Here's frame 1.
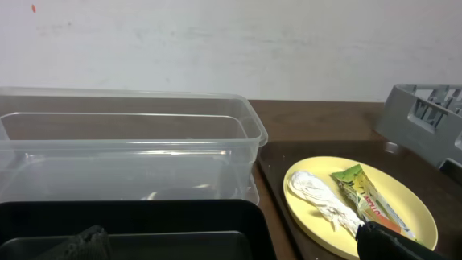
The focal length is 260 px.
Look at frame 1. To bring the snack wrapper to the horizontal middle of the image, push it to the left.
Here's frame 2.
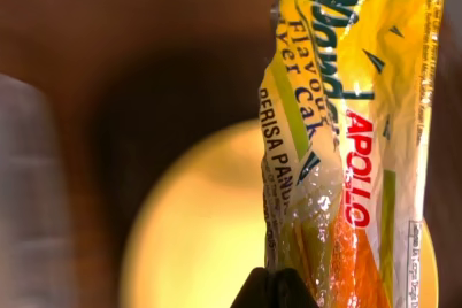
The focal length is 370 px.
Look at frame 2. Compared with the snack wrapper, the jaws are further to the left in the image.
